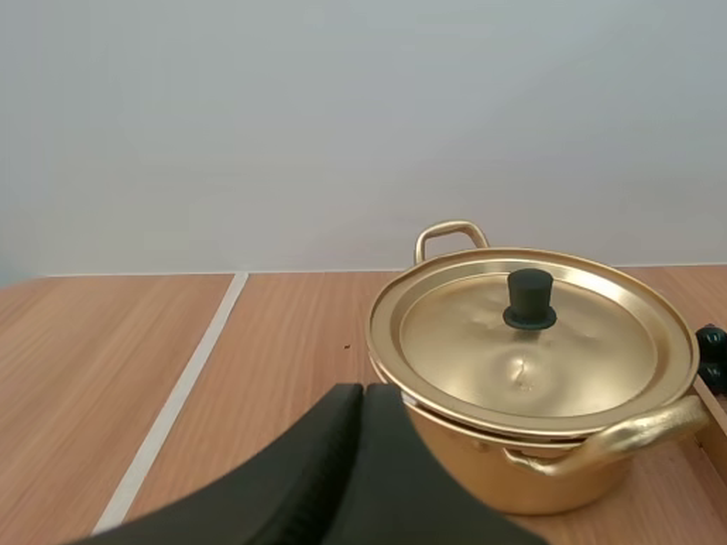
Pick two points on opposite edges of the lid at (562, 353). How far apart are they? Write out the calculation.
Physical size ≈ 16.5 cm
Opposite edges: (379, 295), (683, 392)
Size in the image = √((683 − 379)² + (392 − 295)²) = 319 px
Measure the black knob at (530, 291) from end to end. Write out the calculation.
Physical size ≈ 3.1 cm
Opposite edges: (530, 268), (530, 329)
Size in the image = 329 − 268 = 61 px
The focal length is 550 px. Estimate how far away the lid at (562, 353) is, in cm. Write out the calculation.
Distance = focal length × physical size ÷ size in the image = 550 × 16.5 ÷ 319 = 28.4 cm
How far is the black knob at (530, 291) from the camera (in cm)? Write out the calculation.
Distance = focal length × physical size ÷ size in the image = 550 × 3.1 ÷ 61 = 28.0 cm
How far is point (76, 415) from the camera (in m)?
0.34
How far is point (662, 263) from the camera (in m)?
0.51
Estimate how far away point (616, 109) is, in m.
0.44
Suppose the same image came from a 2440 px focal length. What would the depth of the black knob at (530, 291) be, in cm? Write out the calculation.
Distance = focal length × physical size ÷ size in the image = 2440 × 3.1 ÷ 61 = 124.0 cm
